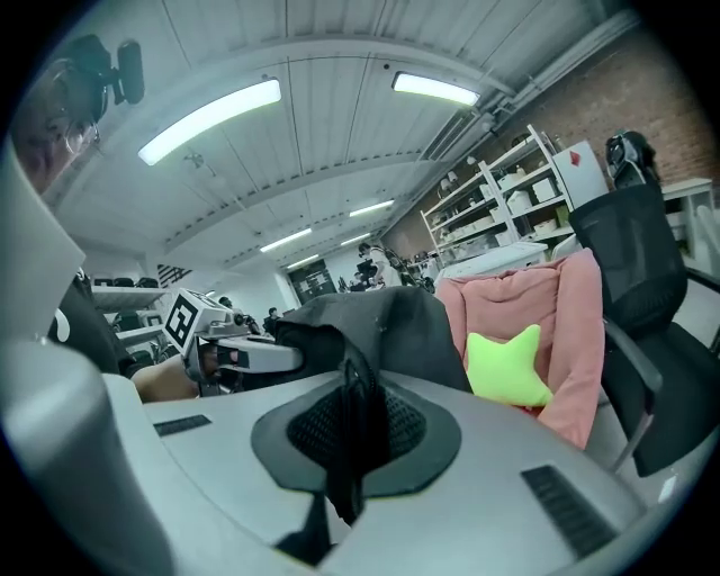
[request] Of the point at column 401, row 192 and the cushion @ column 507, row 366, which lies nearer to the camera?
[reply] the cushion @ column 507, row 366
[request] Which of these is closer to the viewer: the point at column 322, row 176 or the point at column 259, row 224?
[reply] the point at column 322, row 176
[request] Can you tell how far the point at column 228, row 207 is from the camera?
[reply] 2.19 m
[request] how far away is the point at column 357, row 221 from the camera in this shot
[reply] 4.86 m
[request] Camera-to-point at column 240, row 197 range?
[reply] 2.17 m
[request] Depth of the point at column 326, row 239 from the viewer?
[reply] 5.11 m
